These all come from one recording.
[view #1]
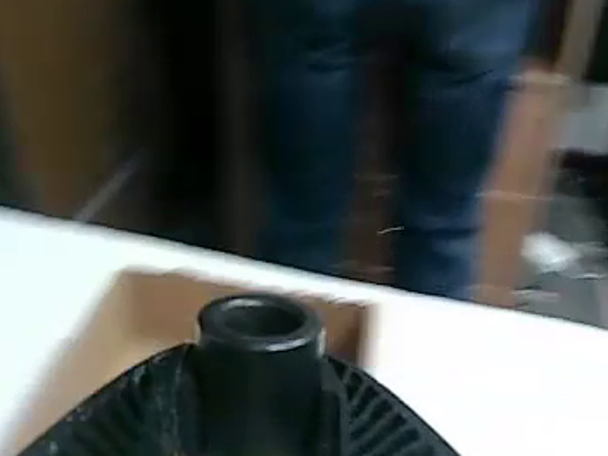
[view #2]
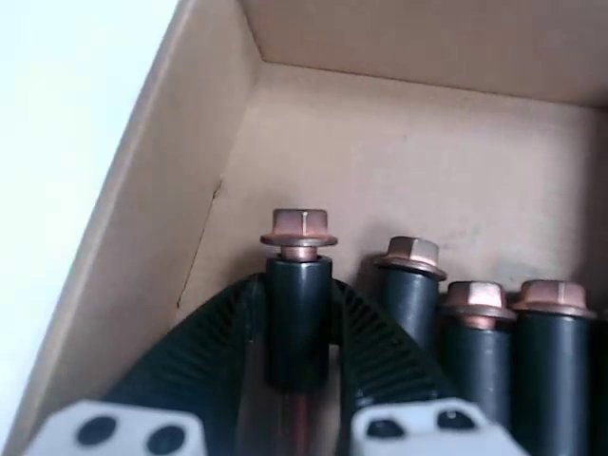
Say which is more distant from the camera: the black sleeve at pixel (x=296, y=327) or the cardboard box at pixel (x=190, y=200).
cardboard box
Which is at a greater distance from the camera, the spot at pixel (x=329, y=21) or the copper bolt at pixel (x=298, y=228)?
spot at pixel (x=329, y=21)
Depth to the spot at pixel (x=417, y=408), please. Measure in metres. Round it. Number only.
0.08
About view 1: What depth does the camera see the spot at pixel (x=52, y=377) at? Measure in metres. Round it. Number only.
0.37
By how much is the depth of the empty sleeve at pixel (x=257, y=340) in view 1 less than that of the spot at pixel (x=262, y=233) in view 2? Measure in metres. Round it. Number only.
0.04
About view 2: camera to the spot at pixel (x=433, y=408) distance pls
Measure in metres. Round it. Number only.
0.08
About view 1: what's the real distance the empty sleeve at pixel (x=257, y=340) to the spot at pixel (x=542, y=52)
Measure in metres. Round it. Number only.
1.19
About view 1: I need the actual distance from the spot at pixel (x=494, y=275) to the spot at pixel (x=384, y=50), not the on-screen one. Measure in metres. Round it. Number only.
0.57
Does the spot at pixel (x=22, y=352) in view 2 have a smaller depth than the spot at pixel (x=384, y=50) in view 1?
yep
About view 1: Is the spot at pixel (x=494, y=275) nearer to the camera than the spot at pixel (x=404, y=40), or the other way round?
spot at pixel (x=404, y=40)
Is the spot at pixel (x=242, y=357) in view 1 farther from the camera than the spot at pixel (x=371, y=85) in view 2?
nope
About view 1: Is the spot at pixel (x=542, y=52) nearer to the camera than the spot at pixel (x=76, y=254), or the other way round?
spot at pixel (x=76, y=254)
